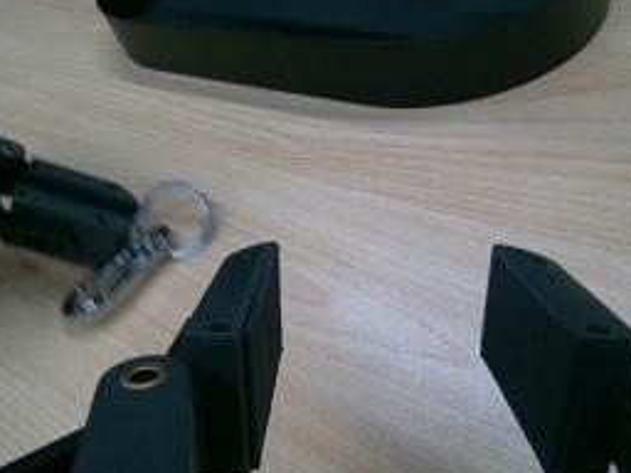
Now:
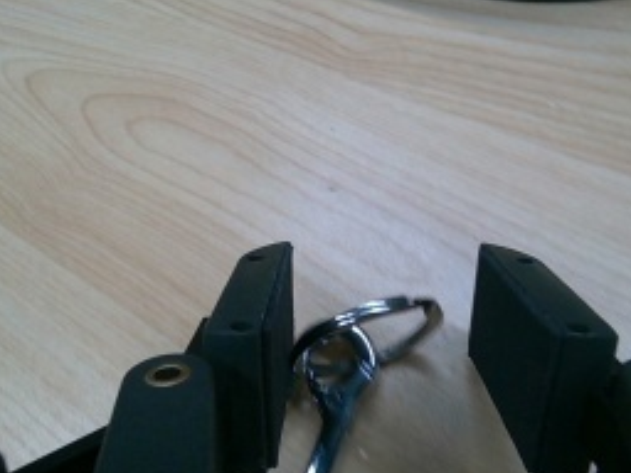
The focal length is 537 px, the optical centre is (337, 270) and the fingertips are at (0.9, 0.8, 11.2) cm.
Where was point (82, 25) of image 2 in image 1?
[105, 153]
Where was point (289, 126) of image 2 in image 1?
[240, 208]
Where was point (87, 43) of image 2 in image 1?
[107, 164]
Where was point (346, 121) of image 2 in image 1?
[279, 200]
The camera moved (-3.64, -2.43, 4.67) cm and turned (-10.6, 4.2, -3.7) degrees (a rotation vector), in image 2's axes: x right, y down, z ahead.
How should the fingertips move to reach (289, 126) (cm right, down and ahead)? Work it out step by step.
In image 1: (240, 208)
Lens distortion: small
With the camera's turn undone = (240, 208) rotated by (10.6, -4.2, 3.7) degrees = (202, 94)
Parallax in x = 202 - 289 = -87 px
Pixels from centre = 202 - 337 = -135 px
Depth = (focal length × move right - pixels from centre × move ahead) / parallax = (537 × (-3.64) - (-135) × 4.67) / (-87) = (-1954.68 - (-630.45)) / (-87) = -1324.23 / (-87) = 15.2 cm
Right of the camera = (x - centre x) × depth / focal length = (289 - 337) × 15.2 / 537 = -1.4 cm
Down from the camera = (y - centre y) × depth / focal length = (126 - 270) × 15.2 / 537 = -4.1 cm
From the fingertips = (right, down, depth) - fingertips = (-1.4, -4.1, 15.2) - (0.9, 0.8, 11.2) = (-2.3, -4.9, 4.0) cm
Between the fingers? no
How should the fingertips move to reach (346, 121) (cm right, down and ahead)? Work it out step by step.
In image 1: (279, 200)
Lens distortion: small
With the camera's turn undone = (279, 200) rotated by (10.6, -4.2, 3.7) degrees = (244, 89)
Parallax in x = 244 - 346 = -102 px
Pixels from centre = 244 - 337 = -93 px
Depth = (focal length × move right - pixels from centre × move ahead) / parallax = (537 × (-3.64) - (-93) × 4.67) / (-102) = (-1954.68 - (-434.31)) / (-102) = -1520.37 / (-102) = 14.9 cm
Right of the camera = (x - centre x) × depth / focal length = (346 - 337) × 14.9 / 537 = 0.2 cm
Down from the camera = (y - centre y) × depth / focal length = (121 - 270) × 14.9 / 537 = -4.1 cm
From the fingertips = (right, down, depth) - fingertips = (0.2, -4.1, 14.9) - (0.9, 0.8, 11.2) = (-0.7, -4.9, 3.7) cm
Between the fingers? no
